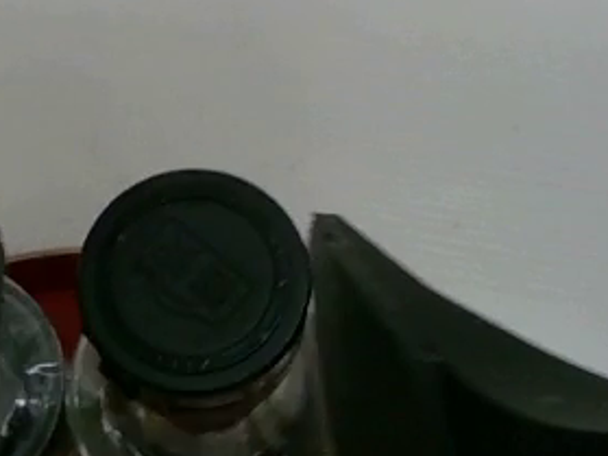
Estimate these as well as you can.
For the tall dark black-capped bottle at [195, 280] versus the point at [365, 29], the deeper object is the point at [365, 29].
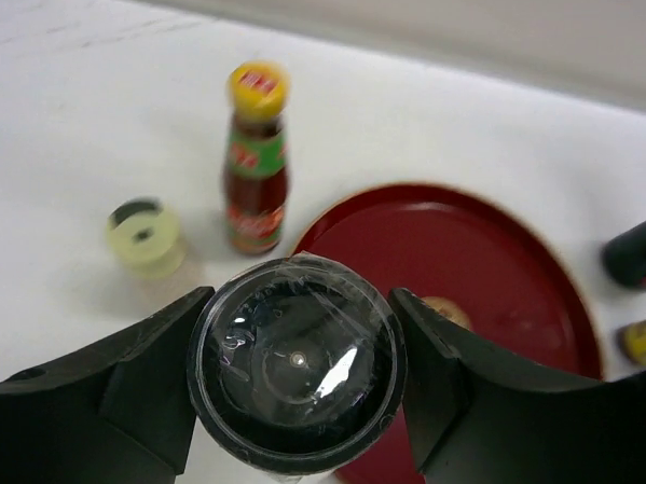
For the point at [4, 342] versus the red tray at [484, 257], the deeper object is the red tray at [484, 257].
